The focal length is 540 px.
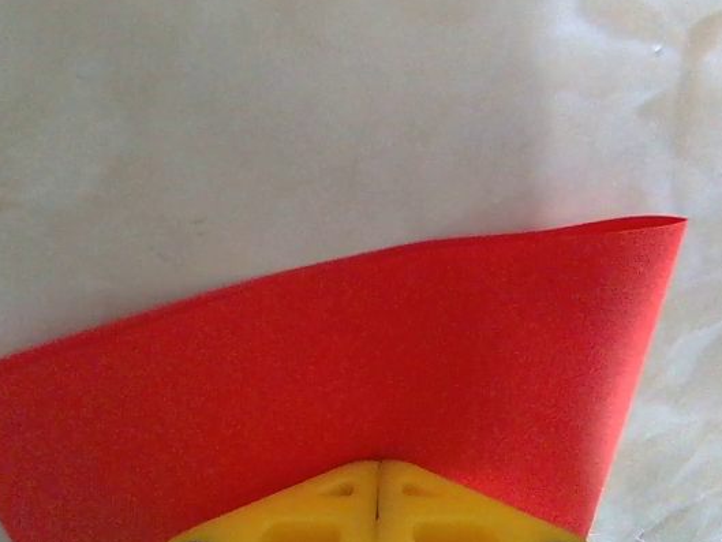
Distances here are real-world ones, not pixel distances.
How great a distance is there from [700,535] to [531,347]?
0.415 ft

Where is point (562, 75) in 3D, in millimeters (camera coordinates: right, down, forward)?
(28, -27, 76)

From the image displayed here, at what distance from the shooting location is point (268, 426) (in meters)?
0.076

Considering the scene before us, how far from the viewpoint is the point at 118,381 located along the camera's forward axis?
2.57 inches

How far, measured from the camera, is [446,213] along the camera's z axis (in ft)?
0.252

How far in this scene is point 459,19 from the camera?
0.067 m

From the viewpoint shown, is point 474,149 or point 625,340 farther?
point 625,340

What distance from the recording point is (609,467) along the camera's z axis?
4.56 inches

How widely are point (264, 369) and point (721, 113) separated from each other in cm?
8.7

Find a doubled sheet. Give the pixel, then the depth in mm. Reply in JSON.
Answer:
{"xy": [356, 358], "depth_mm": 77}

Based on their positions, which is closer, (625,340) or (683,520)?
(625,340)

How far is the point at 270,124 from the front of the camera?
0.063 meters

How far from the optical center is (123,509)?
0.073 m

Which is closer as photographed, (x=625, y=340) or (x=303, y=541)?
(x=303, y=541)

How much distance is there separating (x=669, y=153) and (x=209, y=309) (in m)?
0.078

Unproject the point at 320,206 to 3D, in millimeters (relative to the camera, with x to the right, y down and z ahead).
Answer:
(-5, -8, 69)

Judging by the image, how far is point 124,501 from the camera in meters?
0.072

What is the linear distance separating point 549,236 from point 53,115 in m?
0.067
